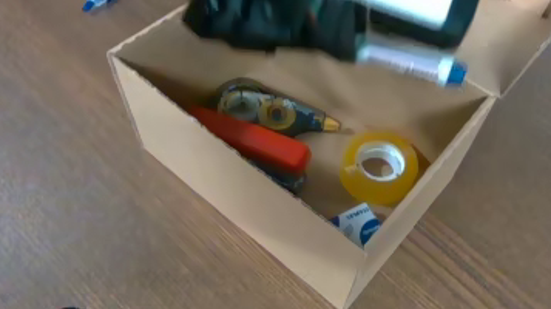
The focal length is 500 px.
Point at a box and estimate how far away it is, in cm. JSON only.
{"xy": [173, 67], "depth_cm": 34.2}
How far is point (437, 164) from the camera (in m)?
0.27
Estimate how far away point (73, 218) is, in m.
0.34
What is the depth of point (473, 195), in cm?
37.9
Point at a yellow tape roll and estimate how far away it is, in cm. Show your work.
Position in the image: (375, 184)
Edge pixels: (343, 168), (417, 168)
Apparent size = 417 - 343 = 74 px
Actual size ≈ 5.4 cm
Distance = focal length · actual size / apparent size = 500 · 5.4 / 74 = 36.5 cm
